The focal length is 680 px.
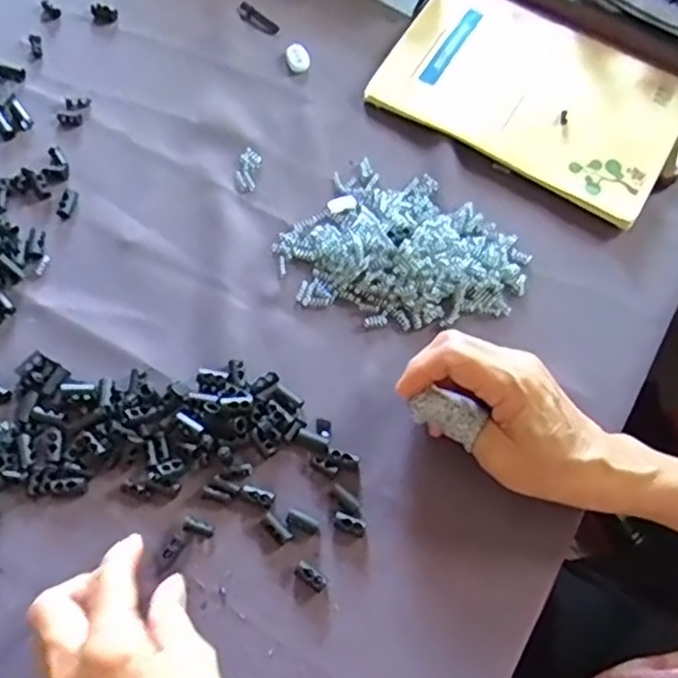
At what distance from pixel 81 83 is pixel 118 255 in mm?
145

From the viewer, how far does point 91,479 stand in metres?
0.381

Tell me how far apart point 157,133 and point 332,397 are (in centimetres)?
23.0

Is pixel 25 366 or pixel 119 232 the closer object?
pixel 25 366

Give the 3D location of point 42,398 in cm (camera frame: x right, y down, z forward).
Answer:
(-17.0, 3.5, 39.6)

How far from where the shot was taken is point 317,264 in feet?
1.430

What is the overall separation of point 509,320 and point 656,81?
0.229 m

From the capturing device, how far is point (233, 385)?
0.398m

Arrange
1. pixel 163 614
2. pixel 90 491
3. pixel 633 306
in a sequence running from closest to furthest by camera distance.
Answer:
pixel 163 614
pixel 90 491
pixel 633 306

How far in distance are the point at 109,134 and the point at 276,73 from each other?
0.419 ft

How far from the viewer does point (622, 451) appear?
0.354 metres

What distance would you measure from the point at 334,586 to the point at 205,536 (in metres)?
0.076

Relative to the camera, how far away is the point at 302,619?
14.07 inches

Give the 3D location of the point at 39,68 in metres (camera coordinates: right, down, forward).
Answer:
(-0.215, -0.194, 0.500)

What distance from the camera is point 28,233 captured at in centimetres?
44.0

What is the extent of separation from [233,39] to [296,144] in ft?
0.359

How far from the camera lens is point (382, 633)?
0.355 metres

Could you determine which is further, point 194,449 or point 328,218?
point 328,218

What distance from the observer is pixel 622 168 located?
1.524 feet

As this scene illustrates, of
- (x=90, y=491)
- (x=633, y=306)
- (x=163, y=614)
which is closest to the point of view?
(x=163, y=614)

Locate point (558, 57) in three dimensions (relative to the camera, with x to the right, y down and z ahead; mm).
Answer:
(163, -209, 502)

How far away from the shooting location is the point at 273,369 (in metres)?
0.407

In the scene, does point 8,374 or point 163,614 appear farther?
point 8,374
